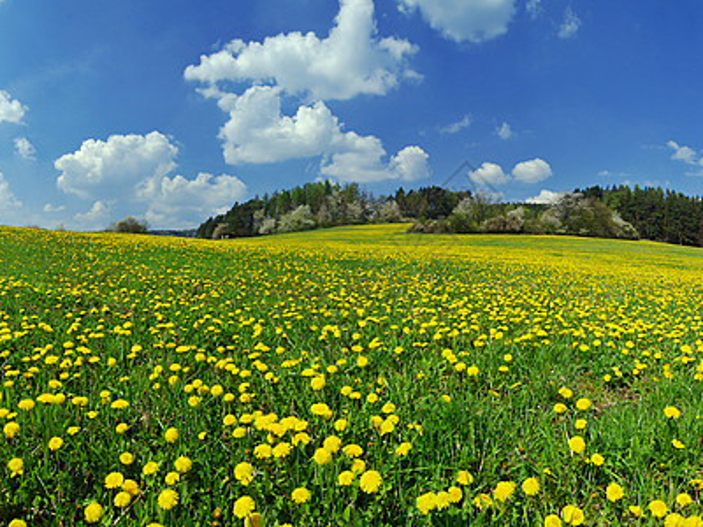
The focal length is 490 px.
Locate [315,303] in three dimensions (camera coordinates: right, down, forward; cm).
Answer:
(-52, 63, 786)

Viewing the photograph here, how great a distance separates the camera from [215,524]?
7.45 feet

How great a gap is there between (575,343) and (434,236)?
34.5 meters

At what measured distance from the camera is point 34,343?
17.2 ft

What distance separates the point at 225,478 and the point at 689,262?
38434mm

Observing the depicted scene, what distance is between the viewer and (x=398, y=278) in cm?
1214

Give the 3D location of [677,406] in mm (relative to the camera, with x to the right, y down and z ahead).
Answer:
(2404, 1055, 3383)

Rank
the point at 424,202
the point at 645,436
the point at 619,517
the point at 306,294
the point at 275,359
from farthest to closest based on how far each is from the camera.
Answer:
the point at 424,202
the point at 306,294
the point at 275,359
the point at 645,436
the point at 619,517

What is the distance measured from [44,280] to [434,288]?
776 centimetres

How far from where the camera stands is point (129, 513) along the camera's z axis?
2398 mm

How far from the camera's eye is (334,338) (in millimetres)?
5539

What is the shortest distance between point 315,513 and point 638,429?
6.75 ft

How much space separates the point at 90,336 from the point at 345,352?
2.59 m

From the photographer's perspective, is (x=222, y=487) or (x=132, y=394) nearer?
(x=222, y=487)

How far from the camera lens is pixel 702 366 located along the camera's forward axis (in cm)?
399

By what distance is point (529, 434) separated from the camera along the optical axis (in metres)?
2.95

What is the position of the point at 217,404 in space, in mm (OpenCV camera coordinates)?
(-908, 981, 3520)

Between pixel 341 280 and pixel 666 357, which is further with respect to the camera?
pixel 341 280

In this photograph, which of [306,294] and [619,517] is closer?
[619,517]

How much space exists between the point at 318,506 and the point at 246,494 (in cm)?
39

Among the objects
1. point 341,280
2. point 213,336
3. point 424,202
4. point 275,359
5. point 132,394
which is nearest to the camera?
point 132,394

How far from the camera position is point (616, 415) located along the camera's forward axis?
10.5 ft

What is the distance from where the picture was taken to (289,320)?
6.36 m
